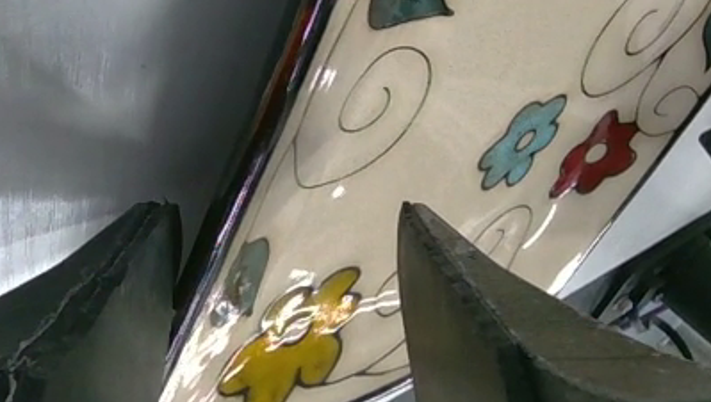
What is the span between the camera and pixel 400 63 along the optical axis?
0.162m

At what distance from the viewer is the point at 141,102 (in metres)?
0.132

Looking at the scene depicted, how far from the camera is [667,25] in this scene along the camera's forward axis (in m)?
0.249

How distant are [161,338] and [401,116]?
0.077 metres

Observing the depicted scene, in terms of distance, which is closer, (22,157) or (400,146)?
(22,157)

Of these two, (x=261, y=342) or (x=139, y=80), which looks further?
(x=261, y=342)

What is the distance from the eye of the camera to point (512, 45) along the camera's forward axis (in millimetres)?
191

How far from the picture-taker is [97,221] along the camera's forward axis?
0.146m

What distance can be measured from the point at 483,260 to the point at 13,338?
63 millimetres

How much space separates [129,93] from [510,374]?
0.271ft

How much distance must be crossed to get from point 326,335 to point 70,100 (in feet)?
0.410

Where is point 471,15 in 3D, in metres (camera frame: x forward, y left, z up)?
(0.170, -0.025, 0.041)

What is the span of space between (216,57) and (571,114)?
5.47 inches

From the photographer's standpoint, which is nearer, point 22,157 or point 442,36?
point 22,157

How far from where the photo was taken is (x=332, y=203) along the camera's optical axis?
180mm

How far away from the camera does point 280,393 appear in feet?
0.752

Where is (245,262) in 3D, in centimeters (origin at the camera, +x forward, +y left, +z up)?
(17.0, 2.5, -1.3)

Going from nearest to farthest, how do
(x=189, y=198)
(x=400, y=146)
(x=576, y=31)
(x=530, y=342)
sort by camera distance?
(x=530, y=342) < (x=189, y=198) < (x=400, y=146) < (x=576, y=31)

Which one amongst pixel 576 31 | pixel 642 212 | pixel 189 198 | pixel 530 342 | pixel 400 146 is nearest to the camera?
pixel 530 342

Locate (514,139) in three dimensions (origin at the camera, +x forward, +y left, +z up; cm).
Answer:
(22.6, -4.5, 1.8)

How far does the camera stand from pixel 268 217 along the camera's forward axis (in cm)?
16.5

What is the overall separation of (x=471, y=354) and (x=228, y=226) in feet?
0.258

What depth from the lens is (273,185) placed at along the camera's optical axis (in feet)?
0.519
